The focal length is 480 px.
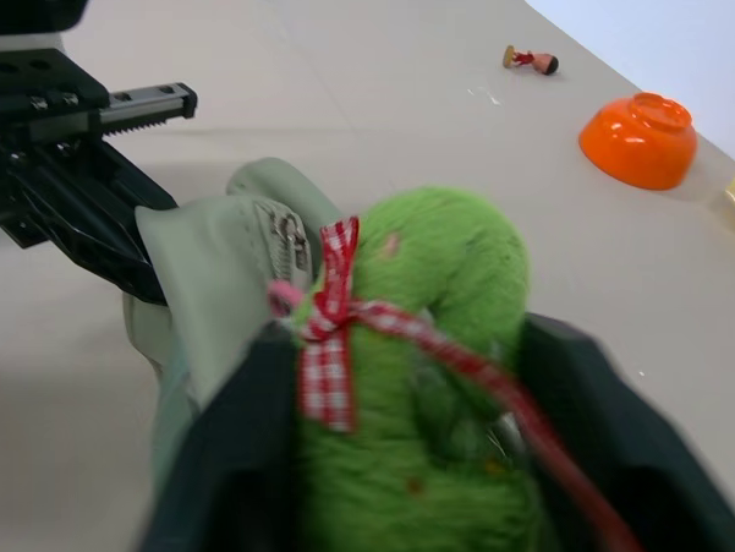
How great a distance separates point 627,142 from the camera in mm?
452

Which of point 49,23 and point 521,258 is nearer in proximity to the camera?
point 521,258

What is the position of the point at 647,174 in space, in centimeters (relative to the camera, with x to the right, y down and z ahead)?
(26.3, -9.5, 45.0)

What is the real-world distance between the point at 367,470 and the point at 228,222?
8.2 centimetres

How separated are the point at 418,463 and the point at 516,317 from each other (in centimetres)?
3.2

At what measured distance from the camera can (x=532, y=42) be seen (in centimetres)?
66.4

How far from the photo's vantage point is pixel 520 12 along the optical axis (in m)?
0.722

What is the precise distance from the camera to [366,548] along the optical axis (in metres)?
0.068

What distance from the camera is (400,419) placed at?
0.244 feet

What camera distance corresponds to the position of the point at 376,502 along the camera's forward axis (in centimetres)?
6.9

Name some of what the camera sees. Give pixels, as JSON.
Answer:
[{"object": "keychain", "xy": [429, 346]}]

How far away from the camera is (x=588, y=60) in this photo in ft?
2.139

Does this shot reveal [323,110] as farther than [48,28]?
Yes

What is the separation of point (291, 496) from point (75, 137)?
148 mm

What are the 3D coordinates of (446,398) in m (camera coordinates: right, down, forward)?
(0.013, 0.020, 0.080)

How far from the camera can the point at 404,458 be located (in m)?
0.072

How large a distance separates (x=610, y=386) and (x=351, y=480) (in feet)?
0.132

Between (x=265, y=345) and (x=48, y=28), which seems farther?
(x=48, y=28)
